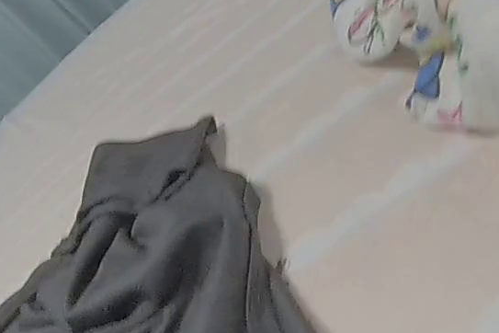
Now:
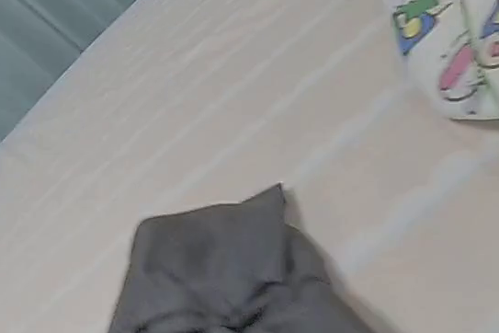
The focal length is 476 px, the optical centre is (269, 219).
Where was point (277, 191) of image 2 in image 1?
[210, 121]
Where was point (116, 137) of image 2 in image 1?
[105, 100]
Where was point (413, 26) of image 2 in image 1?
out of view
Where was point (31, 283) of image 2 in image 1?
[15, 222]
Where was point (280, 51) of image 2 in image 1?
[247, 23]
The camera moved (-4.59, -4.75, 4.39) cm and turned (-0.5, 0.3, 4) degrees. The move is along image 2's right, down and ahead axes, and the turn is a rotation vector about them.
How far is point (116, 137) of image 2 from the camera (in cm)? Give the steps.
Same point in image 1: (105, 100)
Lens distortion: too large to triangulate
Depth ≈ 54.3 cm
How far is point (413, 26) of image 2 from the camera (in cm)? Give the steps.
Same point in image 1: out of view, so can't triangulate
Depth ≈ 24.9 cm
